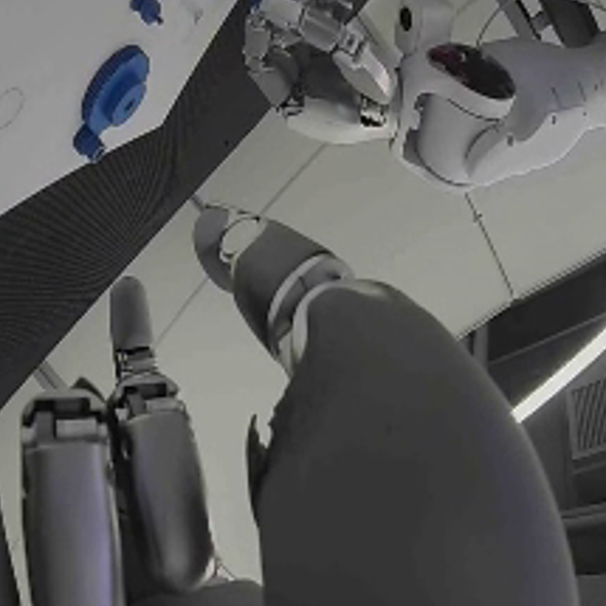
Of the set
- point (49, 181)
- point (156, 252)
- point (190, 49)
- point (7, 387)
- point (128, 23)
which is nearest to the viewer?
point (128, 23)

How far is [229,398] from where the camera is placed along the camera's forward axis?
4.856 feet

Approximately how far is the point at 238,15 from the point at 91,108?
0.759 ft

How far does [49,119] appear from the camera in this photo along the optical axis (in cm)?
20.6

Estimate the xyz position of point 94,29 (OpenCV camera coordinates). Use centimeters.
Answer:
(-11.8, -13.8, 18.7)

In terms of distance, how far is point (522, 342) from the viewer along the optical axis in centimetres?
272.9

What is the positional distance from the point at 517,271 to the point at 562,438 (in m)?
1.483

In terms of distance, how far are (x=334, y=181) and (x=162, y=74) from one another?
1268 mm

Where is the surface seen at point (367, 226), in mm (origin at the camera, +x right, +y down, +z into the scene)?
(267, -249, 1553)

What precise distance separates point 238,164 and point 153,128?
124.0 cm

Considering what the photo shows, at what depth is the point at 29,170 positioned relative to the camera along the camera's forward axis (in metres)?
0.221

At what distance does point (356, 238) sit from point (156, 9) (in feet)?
4.578

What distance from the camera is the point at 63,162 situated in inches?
10.26

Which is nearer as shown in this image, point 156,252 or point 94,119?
point 94,119

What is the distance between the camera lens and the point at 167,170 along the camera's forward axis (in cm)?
64.0

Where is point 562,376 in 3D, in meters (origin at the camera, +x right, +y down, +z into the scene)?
(1.311, 0.247, 1.684)

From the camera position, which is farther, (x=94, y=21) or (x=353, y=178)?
(x=353, y=178)

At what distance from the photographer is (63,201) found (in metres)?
0.325

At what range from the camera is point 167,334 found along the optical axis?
1461 mm

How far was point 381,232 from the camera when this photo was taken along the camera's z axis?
1.545 meters

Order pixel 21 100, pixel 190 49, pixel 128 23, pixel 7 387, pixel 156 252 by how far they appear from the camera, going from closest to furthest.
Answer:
1. pixel 21 100
2. pixel 128 23
3. pixel 190 49
4. pixel 7 387
5. pixel 156 252

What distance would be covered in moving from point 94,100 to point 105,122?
1.13 inches

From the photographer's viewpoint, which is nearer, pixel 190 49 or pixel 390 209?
pixel 190 49
